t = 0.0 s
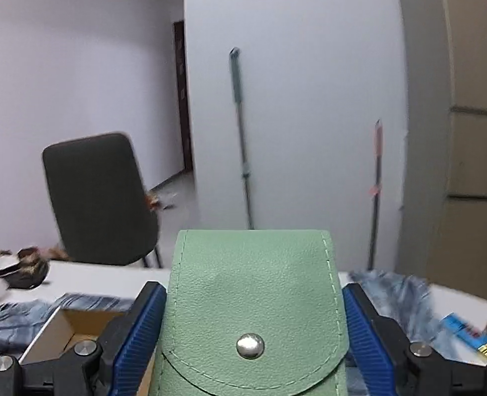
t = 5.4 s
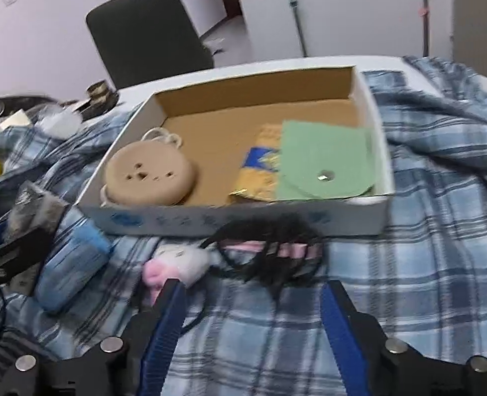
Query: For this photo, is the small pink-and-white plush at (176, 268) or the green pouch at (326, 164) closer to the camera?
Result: The small pink-and-white plush.
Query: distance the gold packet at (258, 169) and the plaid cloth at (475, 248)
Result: They're about 0.6 feet apart.
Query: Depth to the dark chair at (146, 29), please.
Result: About 3.1 feet from the camera.
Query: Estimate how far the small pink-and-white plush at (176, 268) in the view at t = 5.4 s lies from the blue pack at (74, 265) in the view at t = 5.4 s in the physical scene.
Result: About 0.3 feet apart.
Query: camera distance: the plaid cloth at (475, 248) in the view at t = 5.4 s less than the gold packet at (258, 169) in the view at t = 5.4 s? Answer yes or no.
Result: Yes.
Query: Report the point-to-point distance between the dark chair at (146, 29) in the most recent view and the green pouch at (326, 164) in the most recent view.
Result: Looks like 3.3 feet.
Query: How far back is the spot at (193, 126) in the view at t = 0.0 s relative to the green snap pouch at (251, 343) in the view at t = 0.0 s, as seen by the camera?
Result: Approximately 4.2 feet.
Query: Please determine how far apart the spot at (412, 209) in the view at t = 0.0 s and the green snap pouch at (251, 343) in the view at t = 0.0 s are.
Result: The distance is about 3.9 feet.
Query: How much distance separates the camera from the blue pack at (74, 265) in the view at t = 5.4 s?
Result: Roughly 0.7 feet.
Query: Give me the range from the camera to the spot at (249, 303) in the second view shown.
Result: Its depth is about 0.6 feet.
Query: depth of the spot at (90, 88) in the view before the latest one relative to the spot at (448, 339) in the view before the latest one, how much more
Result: It's 6.9 feet farther away.
